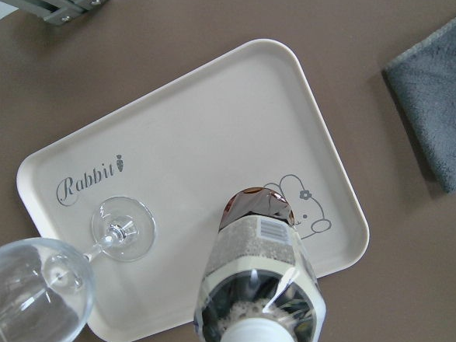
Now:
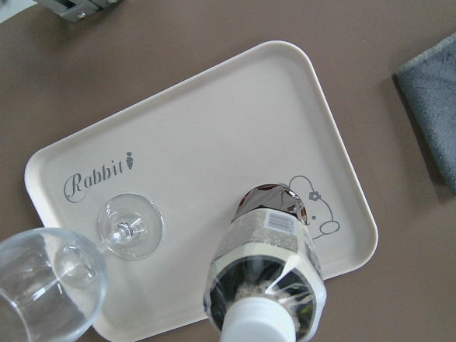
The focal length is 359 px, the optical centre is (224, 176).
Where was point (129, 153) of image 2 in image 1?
[119, 156]
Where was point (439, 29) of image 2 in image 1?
[427, 23]
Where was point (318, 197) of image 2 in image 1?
[309, 196]
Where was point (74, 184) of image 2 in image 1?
[66, 188]
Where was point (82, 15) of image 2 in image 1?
[67, 18]
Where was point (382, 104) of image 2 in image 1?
[371, 101]
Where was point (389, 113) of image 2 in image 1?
[379, 110]
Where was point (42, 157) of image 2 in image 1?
[33, 162]
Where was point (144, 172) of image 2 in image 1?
[135, 175]
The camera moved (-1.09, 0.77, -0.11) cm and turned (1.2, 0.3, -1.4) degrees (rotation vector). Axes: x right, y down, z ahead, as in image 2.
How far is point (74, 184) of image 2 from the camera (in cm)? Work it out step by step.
In image 1: (66, 188)
Lens distortion: small
Corrected for the turn = (66, 188) rotated by (-1.2, -0.3, 1.4) degrees = (63, 192)
Parallax in x = 63 - 74 = -11 px
Pixels from centre = 63 - 224 = -161 px
Depth = (focal length * move right - pixels from centre * move ahead) / parallax = (359 * (-1.09) - (-161) * (-0.11)) / (-11) = (-391.31 - 17.71) / (-11) = -409.02 / (-11) = 37.2 cm
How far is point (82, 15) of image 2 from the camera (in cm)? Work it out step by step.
In image 1: (67, 18)
Lens distortion: small
Corrected for the turn = (67, 18) rotated by (-1.2, -0.3, 1.4) degrees = (70, 23)
Parallax in x = 70 - 82 = -12 px
Pixels from centre = 70 - 224 = -154 px
Depth = (focal length * move right - pixels from centre * move ahead) / parallax = (359 * (-1.09) - (-154) * (-0.11)) / (-12) = (-391.31 - 16.94) / (-12) = -408.25 / (-12) = 34.0 cm
